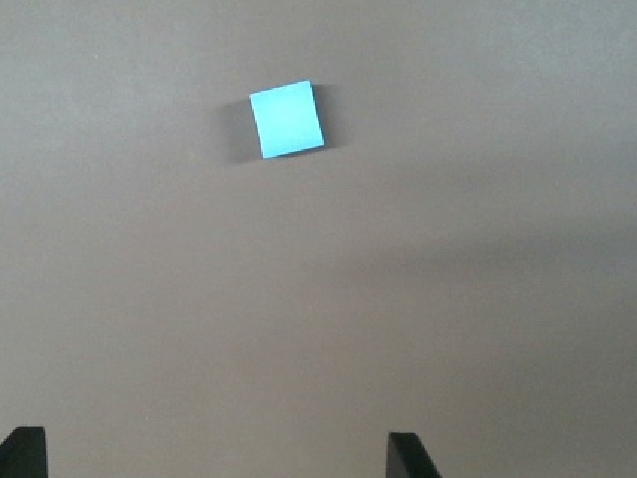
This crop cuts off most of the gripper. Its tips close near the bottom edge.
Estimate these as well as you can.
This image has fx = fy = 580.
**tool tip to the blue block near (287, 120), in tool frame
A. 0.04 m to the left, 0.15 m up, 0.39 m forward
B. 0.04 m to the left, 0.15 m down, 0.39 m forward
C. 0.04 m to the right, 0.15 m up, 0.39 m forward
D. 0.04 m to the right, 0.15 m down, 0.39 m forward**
C.

